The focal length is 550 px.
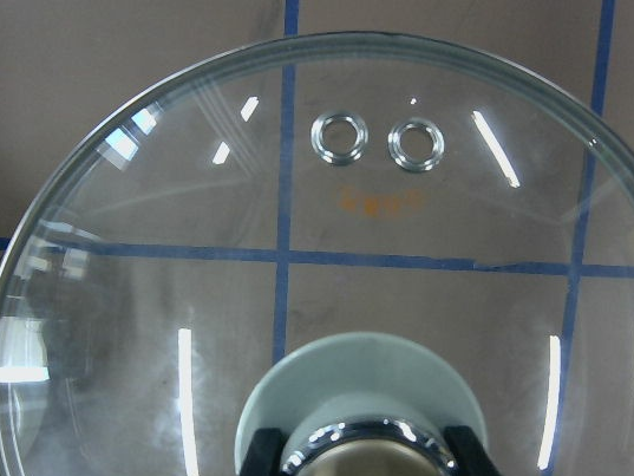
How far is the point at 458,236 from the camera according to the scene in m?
0.415

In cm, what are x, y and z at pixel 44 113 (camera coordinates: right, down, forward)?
(-20.5, -9.3, 41.4)

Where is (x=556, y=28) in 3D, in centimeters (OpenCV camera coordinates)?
(18.0, -15.7, 41.1)

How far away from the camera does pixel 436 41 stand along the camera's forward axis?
0.568 ft

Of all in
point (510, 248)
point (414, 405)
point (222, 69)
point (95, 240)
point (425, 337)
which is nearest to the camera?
point (414, 405)

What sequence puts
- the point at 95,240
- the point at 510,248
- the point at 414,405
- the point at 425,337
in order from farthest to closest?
the point at 425,337 → the point at 510,248 → the point at 95,240 → the point at 414,405

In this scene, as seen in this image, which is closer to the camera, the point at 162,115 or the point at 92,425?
the point at 162,115

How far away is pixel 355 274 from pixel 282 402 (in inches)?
11.52

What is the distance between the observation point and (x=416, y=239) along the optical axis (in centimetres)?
42.0

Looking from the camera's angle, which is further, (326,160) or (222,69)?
(326,160)

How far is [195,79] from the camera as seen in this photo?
0.579 ft

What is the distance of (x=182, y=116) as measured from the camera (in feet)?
0.604

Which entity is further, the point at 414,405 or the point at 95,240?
the point at 95,240

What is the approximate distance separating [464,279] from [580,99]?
16.4 centimetres

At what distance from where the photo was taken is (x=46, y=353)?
0.636 ft

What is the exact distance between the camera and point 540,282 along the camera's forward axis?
401 mm

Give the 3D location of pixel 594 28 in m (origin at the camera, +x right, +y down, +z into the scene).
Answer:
(0.209, -0.158, 0.411)

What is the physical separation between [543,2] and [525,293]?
0.217 meters

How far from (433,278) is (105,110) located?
0.281 metres

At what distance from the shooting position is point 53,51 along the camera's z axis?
0.408 meters

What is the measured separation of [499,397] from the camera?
16.47 inches

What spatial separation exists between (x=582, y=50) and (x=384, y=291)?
237mm

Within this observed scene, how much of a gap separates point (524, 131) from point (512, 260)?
0.228 metres
